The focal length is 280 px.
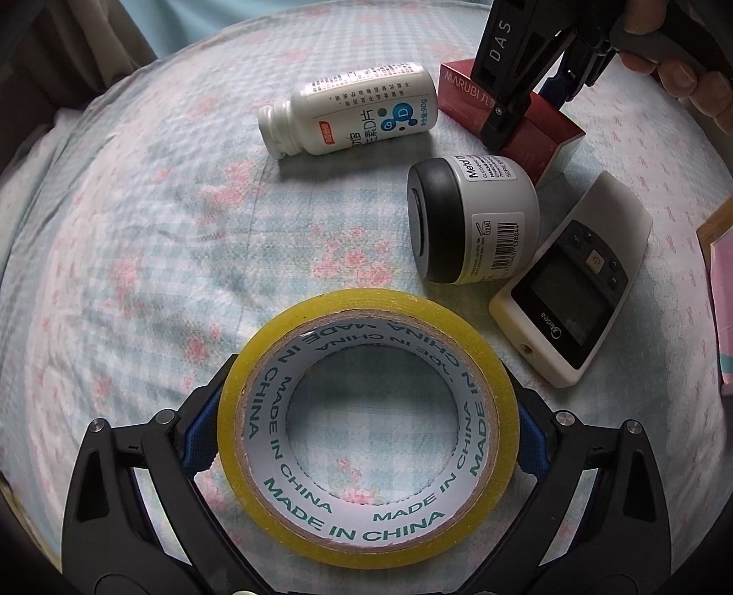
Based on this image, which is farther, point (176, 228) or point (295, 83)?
point (295, 83)

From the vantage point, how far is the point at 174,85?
10.55 inches

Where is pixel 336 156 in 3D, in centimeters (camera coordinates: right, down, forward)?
(-1.9, -7.8, 16.6)

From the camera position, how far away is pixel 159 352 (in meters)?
0.124

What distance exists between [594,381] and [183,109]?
423 millimetres

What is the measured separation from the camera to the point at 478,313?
12.0cm

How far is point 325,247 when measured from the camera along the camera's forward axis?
0.143 meters

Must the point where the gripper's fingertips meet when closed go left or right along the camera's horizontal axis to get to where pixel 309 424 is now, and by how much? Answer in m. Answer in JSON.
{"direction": "left", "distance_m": 0.024}

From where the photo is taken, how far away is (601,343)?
0.095m

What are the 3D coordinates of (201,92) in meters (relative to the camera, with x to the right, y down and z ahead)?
(-0.195, -0.221, 0.235)

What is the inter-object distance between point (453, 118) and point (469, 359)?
0.577ft

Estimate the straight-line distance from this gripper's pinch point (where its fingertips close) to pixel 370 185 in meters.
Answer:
0.093

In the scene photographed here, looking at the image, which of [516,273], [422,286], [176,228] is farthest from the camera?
[176,228]

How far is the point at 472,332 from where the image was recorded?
3.22 inches

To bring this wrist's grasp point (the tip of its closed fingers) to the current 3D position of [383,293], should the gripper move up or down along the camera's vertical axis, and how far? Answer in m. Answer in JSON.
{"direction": "up", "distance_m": 0.031}

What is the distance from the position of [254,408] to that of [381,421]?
5.2 centimetres

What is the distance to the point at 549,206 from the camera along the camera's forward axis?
14.4cm

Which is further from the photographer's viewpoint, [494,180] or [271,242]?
[271,242]

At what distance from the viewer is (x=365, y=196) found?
15.3 cm

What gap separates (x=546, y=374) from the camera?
4.01 inches

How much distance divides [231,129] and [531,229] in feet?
0.738

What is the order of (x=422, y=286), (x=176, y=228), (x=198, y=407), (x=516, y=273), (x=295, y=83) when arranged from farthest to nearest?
(x=295, y=83), (x=176, y=228), (x=422, y=286), (x=516, y=273), (x=198, y=407)

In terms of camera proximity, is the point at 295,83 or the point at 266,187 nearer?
the point at 266,187

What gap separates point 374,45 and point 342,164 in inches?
8.04

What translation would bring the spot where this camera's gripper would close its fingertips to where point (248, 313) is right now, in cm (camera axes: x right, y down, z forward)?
(-5.8, -1.8, 0.1)

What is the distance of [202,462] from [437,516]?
0.077 m

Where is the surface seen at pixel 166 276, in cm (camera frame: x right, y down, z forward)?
(-12.4, -0.2, 14.2)
